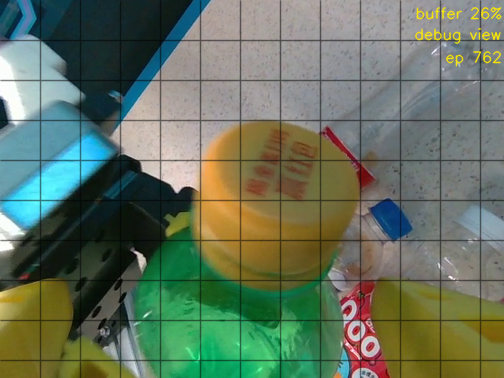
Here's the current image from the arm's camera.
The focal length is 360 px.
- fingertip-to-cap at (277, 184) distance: 43 mm
